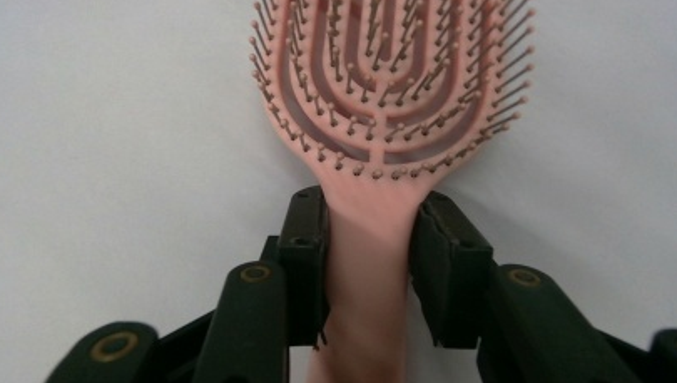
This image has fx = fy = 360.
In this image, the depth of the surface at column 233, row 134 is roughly 11.2 centimeters.
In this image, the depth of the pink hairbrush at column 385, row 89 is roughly 8.2 centimeters.
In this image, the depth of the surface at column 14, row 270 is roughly 11.1 centimeters.
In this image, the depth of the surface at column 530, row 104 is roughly 11.1 centimeters.
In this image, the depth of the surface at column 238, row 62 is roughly 11.2 centimeters.
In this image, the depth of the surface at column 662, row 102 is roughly 11.0 centimeters.
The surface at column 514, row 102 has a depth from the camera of 10.9 centimeters.
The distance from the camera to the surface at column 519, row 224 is 10.9 centimeters.
